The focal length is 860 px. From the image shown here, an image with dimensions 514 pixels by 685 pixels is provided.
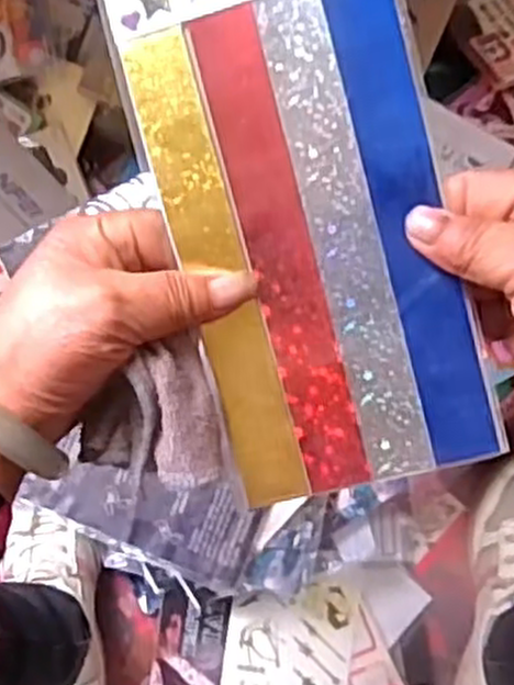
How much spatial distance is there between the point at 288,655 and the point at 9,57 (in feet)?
1.948

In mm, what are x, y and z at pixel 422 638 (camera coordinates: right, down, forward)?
(144, 262, 762)

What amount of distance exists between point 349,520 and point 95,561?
0.221m

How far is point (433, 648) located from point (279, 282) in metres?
0.535

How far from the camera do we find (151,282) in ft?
1.041

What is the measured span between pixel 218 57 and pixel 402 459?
169 mm

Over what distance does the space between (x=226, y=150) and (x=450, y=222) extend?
0.087 m

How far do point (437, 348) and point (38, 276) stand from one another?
0.153 metres

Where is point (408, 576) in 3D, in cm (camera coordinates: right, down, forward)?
(13.2, 20.8, 76.5)

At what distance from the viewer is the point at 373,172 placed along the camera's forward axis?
1.072ft

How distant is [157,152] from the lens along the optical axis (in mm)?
329

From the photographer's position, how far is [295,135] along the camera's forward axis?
327mm

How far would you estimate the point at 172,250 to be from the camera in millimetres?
335

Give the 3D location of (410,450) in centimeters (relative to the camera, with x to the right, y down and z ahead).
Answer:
(5.9, 4.3, 34.1)

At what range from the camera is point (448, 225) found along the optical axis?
319 millimetres

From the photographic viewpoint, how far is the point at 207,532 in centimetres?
69.4

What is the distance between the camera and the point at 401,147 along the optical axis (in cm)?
32.4

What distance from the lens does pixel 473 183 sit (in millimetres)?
324
